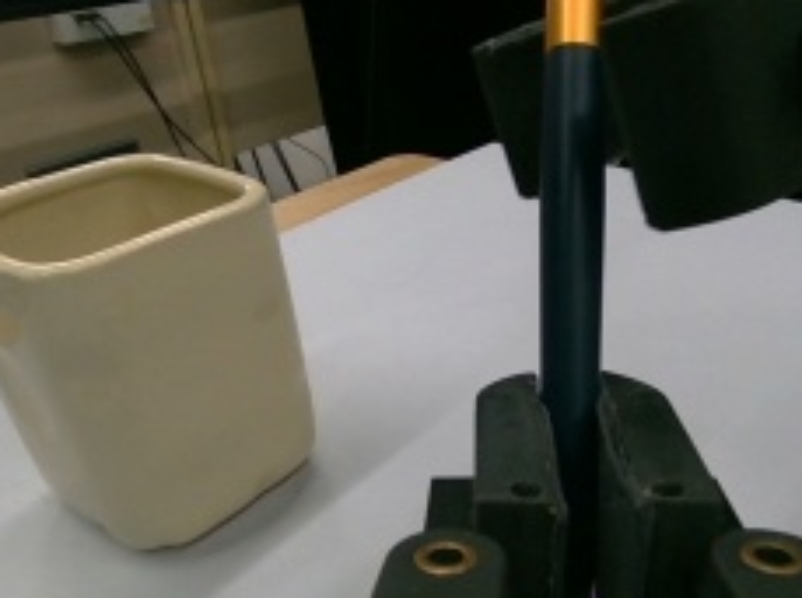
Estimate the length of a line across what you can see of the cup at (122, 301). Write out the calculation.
Physical size ≈ 13.1 cm
Edge pixels: (80, 164), (195, 535)
Size in pixels = √((195 − 80)² + (535 − 164)²) = 388 px
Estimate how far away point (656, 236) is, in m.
0.459
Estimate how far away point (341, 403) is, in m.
0.325
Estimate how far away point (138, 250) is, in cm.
20.2
